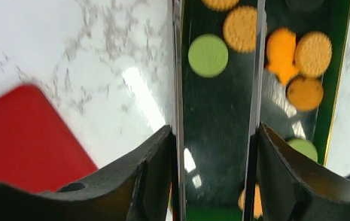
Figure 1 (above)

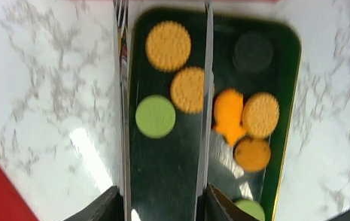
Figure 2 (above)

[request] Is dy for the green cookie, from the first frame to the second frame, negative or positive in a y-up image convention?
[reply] negative
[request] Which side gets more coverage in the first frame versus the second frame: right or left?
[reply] left
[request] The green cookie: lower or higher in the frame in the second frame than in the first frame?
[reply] lower
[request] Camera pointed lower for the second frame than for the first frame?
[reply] no
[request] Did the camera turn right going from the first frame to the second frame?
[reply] yes
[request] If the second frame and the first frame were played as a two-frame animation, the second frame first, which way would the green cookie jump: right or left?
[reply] right
